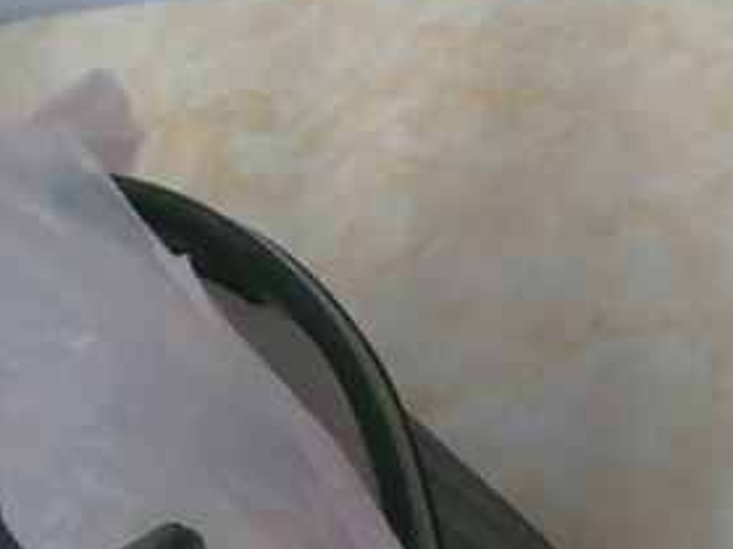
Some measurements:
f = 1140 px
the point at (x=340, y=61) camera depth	624 mm.
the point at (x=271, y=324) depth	267 mm.
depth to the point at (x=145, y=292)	228 mm.
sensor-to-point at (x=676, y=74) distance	537 mm.
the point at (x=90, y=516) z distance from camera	207 mm.
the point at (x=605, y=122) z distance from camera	543 mm.
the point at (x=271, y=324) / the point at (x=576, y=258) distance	282 mm.
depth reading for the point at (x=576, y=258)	522 mm.
